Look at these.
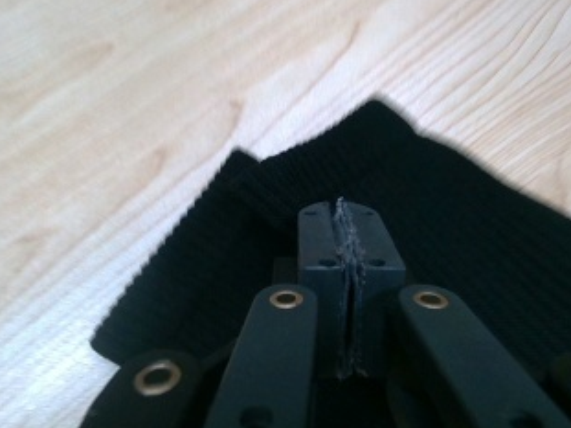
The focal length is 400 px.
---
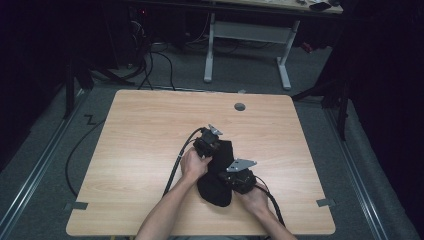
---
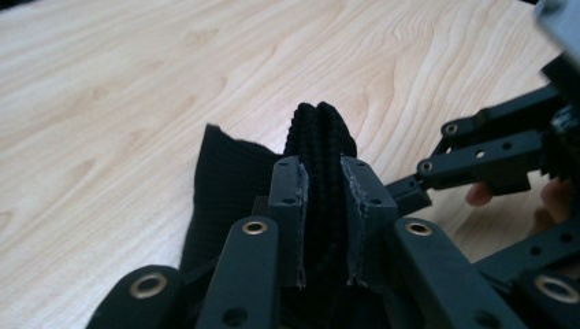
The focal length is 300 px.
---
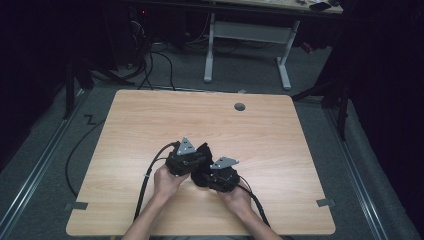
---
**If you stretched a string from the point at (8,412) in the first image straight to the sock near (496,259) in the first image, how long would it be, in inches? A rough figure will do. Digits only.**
5

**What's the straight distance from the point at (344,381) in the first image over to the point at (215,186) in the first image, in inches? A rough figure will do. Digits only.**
3

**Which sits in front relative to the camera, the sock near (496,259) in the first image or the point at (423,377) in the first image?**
point at (423,377) in the first image

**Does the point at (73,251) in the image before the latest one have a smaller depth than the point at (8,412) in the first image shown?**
No.

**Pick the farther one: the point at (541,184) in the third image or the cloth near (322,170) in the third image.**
point at (541,184) in the third image

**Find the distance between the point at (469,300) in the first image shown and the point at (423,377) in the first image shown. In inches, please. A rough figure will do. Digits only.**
2

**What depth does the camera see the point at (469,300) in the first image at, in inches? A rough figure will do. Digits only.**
4

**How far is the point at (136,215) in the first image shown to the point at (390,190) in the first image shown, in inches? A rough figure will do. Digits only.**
3

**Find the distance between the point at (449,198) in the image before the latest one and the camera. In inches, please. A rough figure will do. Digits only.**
7

